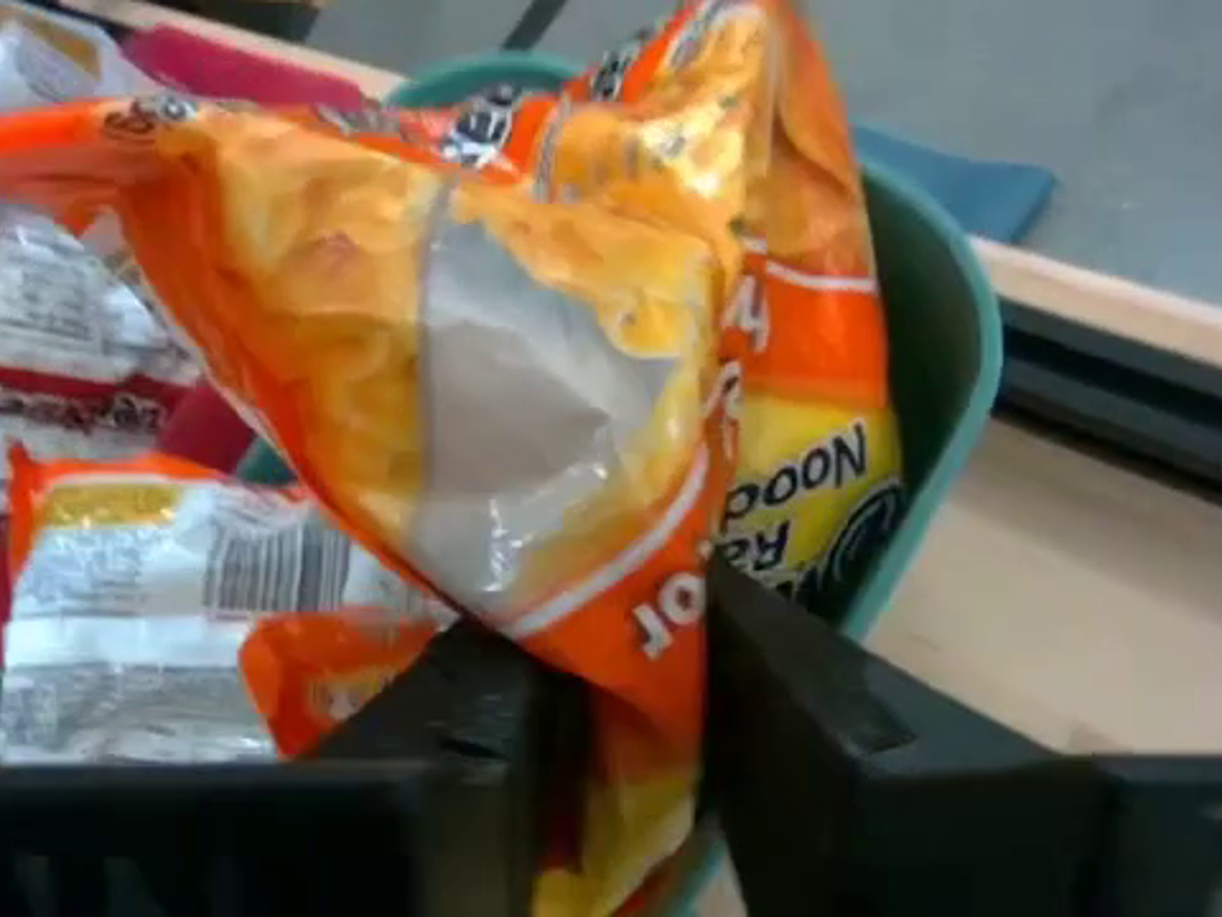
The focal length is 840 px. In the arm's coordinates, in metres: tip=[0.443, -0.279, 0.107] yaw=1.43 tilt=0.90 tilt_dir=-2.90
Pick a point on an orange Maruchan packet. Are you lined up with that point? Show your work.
Orange Maruchan packet: at (515, 360)
Where the gripper would land if lowered vertically: (639, 601)
Offset right in the image ≈ 0.004 m
Offset up in the image ≈ 0.011 m
Image right, in the arm's axes = (cos(yaw), sin(yaw)) = (cos(1.43), sin(1.43)) = (0.140, 0.990)
Image up, in the arm's axes = (-sin(yaw), cos(yaw)) = (-0.990, 0.140)
Move = offset right · image right + offset up · image up = 0.004 · (0.140, 0.990) + 0.011 · (-0.990, 0.140) = (-0.010, 0.005) m
Target = tip + move = (0.443, -0.279) + (-0.010, 0.005) = (0.433, -0.274) m
Length of the move = √((-0.010)² + 0.005²) = 0.011 m
Lined up (within 0.02 m)? 0.011 < 0.02, so yes
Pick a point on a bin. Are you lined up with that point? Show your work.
Bin: at (940, 332)
Where the gripper would land if lowered vertically: (639, 601)
Offset right in the image ≈ 0.044 m
Offset up in the image ≈ 0.046 m
Image right, in the arm's axes = (cos(yaw), sin(yaw)) = (cos(1.43), sin(1.43)) = (0.140, 0.990)
Image up, in the arm's axes = (-sin(yaw), cos(yaw)) = (-0.990, 0.140)
Move = offset right · image right + offset up · image up = 0.044 · (0.140, 0.990) + 0.046 · (-0.990, 0.140) = (-0.039, 0.050) m
Target = tip + move = (0.443, -0.279) + (-0.039, 0.050) = (0.404, -0.229) m
Length of the move = √((-0.039)² + 0.050²) = 0.063 m
Lined up (within 0.02 m)? 0.063 ≥ 0.02, so no
